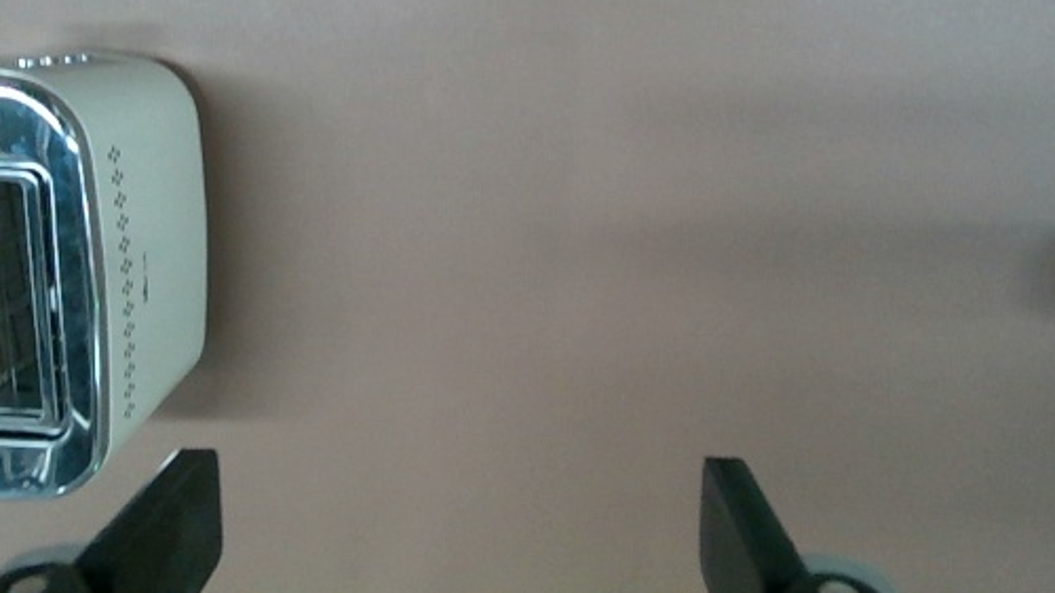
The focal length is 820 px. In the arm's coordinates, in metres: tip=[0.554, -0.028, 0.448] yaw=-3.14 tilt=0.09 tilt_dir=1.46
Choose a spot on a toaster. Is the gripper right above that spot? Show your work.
Toaster: pixel (53, 167)
Going straight down, the gripper lands at: (505, 171)
Gap right in the image ≈ -0.234 m
Gap up in the image ≈ 0.033 m
Image right, in the arm's axes = (cos(yaw), sin(yaw)) = (cos(-3.14), sin(-3.14)) = (-1.000, -0.002)
Image up, in the arm's axes = (-sin(yaw), cos(yaw)) = (0.002, -1.000)
Move = gap right × image right + gap up × image up = -0.234 × (-1.000, -0.002) + 0.033 × (0.002, -1.000) = (0.234, -0.033) m
Target = tip + move = (0.554, -0.028) + (0.234, -0.033) = (0.788, -0.061) m
Distance to move = √(0.234² + (-0.033)²) = 0.236 m
Lined up (within 0.02 m)? 0.236 ≥ 0.02, so no
